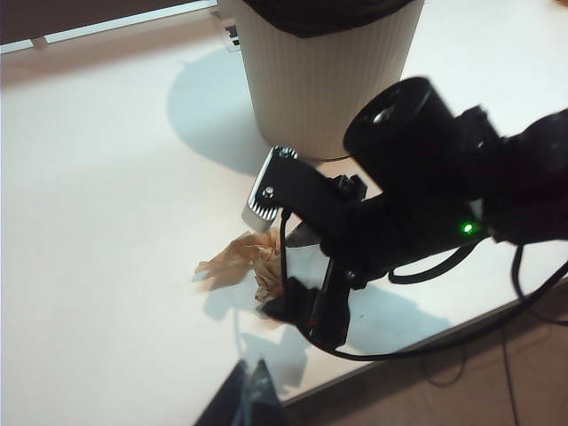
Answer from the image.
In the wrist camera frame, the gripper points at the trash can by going up.
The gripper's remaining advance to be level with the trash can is 14.1 inches.
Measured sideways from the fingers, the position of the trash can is 1.3 inches to the right.
